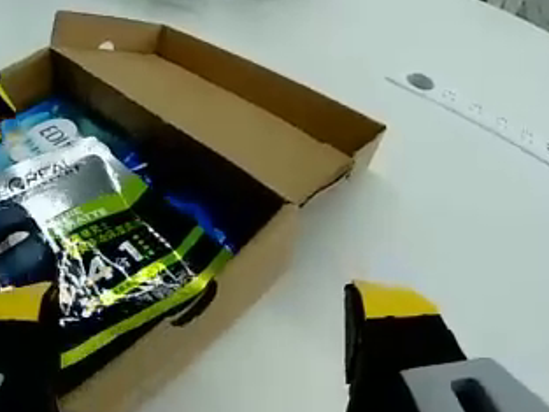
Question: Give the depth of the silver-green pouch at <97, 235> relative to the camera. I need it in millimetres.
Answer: 200 mm

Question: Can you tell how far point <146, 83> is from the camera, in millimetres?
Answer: 311 mm

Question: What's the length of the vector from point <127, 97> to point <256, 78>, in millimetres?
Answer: 153 mm

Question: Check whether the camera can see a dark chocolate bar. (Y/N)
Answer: N

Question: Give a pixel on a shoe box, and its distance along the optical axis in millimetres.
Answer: <216, 172>, 227 mm

